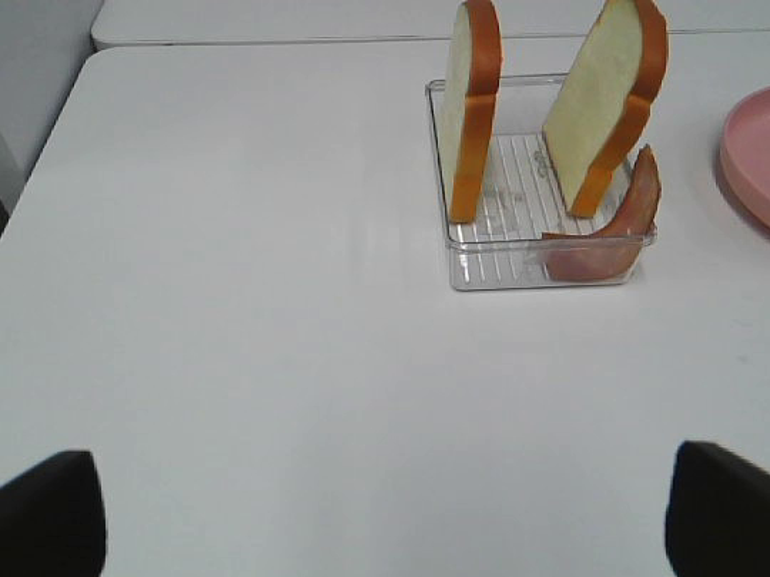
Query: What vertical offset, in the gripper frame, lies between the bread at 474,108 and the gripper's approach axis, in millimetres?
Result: Up: 33 mm.
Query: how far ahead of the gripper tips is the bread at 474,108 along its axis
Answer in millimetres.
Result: 367 mm.
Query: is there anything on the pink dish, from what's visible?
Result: no, none visible
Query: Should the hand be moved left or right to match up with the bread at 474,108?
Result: Right.
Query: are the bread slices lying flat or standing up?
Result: standing up, one leaning
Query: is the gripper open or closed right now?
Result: The gripper is open, with its two dark fingertips far apart.
